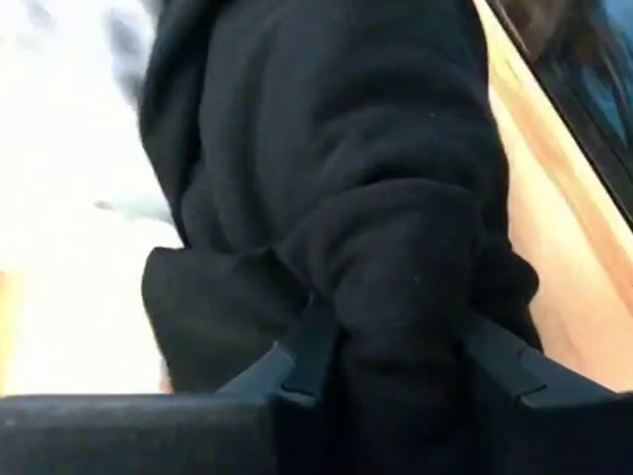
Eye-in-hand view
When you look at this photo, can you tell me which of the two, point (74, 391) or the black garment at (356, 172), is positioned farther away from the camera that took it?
point (74, 391)
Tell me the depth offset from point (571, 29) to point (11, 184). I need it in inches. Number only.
1.4
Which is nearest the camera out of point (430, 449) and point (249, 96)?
point (430, 449)
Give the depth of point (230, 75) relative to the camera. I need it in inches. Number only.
5.2
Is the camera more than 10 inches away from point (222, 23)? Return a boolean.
false
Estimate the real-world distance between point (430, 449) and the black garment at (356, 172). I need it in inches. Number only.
2.2
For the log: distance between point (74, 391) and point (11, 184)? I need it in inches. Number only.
4.5
